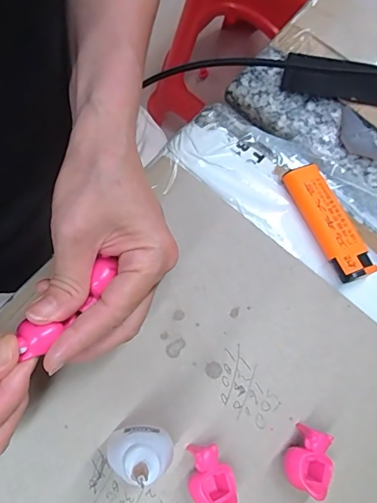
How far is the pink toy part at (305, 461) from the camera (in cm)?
24.4
